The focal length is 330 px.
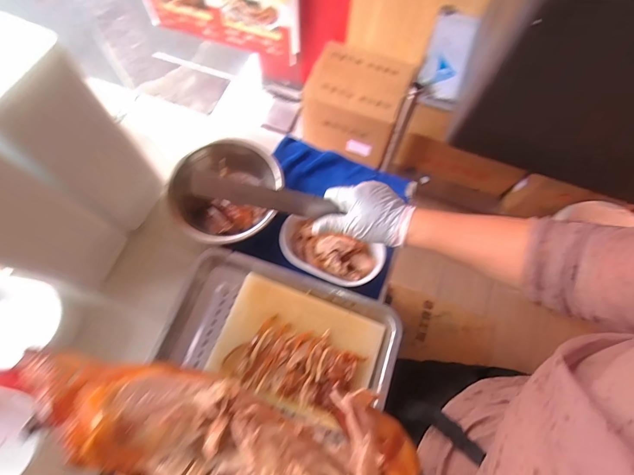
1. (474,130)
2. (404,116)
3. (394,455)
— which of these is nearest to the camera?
(394,455)

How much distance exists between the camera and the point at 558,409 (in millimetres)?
195

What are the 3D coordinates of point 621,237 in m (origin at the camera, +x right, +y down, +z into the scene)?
(0.278, 0.000, 0.301)

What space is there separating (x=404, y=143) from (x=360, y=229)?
993 millimetres

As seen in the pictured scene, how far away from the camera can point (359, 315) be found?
511 millimetres

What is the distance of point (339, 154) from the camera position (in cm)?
63.5

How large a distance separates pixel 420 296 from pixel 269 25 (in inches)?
48.94

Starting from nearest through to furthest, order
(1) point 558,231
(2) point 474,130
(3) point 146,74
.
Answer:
(1) point 558,231, (2) point 474,130, (3) point 146,74

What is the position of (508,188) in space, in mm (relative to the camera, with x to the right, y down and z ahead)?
(750, -191, 1293)

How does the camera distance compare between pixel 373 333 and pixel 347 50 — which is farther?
pixel 347 50

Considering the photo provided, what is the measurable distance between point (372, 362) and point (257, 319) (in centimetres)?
18.4

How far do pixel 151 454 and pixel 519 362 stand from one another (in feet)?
4.378

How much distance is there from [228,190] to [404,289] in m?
1.065

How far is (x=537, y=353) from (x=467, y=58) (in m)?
1.035

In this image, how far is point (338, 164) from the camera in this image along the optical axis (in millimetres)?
634

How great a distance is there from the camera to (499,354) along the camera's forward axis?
122.5 cm

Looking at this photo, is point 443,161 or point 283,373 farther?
point 443,161

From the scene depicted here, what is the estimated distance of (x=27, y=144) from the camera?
14.39 inches

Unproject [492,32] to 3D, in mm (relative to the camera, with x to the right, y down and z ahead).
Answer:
(482, -564, 905)

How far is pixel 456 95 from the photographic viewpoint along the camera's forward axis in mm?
981

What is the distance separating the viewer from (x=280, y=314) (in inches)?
20.01

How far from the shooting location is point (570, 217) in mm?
1184

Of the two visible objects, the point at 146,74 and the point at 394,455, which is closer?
the point at 394,455
